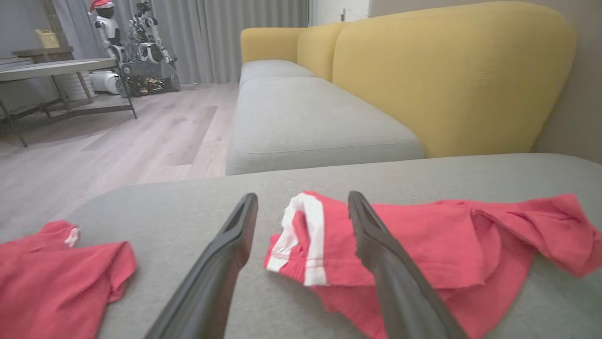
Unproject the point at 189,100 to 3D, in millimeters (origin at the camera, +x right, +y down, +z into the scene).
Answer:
(-1190, -838, 2417)

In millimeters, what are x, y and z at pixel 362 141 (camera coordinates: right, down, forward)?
(164, -104, 618)

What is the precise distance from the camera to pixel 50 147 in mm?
1397

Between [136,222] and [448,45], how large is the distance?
80.0 cm

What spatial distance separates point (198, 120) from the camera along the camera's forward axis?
1.837 meters

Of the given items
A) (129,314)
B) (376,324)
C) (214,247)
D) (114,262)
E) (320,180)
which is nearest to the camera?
(214,247)

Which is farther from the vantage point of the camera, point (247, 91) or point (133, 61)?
point (133, 61)

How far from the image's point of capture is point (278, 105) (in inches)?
32.25

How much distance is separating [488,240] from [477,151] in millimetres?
514

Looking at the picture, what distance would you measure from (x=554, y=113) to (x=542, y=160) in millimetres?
288

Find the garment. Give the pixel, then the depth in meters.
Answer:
[423, 240], 0.190 meters

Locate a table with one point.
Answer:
(46,71)

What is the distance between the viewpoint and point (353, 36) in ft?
3.814

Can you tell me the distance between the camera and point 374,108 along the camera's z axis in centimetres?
88.1

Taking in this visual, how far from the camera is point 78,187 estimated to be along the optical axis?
40.17 inches

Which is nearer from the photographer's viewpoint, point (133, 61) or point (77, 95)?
point (77, 95)

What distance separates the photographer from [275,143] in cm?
59.0

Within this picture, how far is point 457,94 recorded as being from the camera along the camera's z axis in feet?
1.923

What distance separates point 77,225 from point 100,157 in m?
1.289
